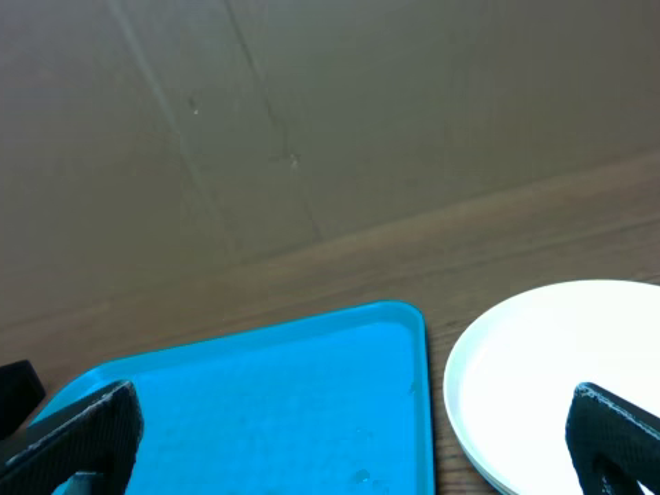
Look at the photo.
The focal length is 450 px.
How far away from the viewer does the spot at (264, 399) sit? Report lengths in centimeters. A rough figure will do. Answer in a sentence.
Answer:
The spot at (264, 399) is at a depth of 39 cm.
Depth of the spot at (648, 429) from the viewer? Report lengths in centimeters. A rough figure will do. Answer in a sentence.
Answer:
Measured from the camera, the spot at (648, 429) is 7 cm away.
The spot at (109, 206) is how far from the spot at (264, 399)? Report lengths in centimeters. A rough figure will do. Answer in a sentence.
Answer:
The spot at (109, 206) lies at a distance from the spot at (264, 399) of about 45 cm.
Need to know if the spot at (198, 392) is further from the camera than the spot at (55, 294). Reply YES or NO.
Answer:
NO
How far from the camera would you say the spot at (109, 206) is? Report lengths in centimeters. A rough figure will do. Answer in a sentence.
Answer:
The distance between the lens and the spot at (109, 206) is 69 cm.
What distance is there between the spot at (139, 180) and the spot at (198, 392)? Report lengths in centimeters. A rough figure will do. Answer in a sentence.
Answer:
The direct distance between the spot at (139, 180) and the spot at (198, 392) works out to 36 cm.
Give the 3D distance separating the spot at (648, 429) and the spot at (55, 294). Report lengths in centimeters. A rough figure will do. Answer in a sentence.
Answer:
The spot at (55, 294) lies at a distance from the spot at (648, 429) of about 89 cm.
